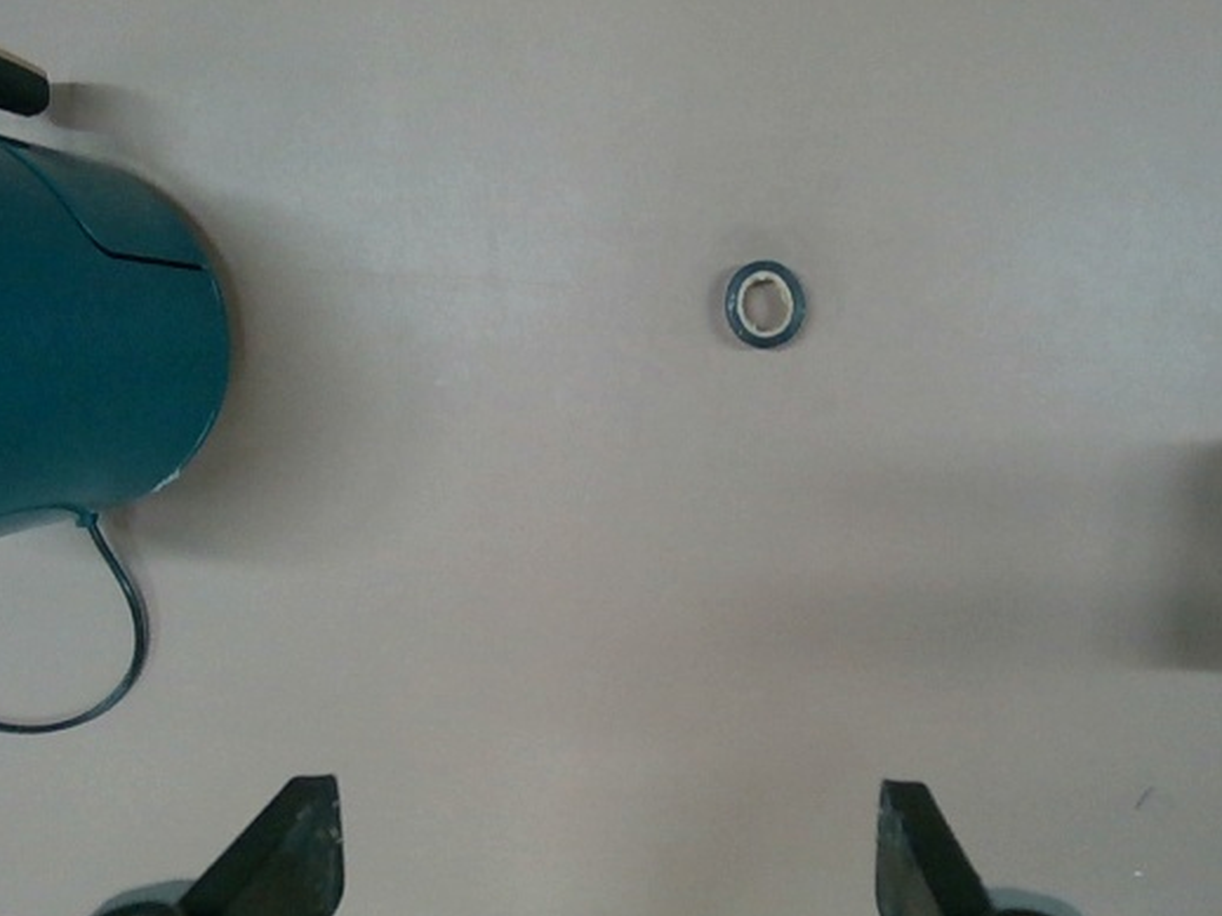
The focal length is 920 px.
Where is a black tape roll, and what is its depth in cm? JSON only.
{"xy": [768, 307], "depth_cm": 59.7}
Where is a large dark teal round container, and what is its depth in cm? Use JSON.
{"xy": [36, 354], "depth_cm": 42.0}
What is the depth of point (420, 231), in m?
0.59
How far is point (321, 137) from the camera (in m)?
0.58
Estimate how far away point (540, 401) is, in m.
0.61
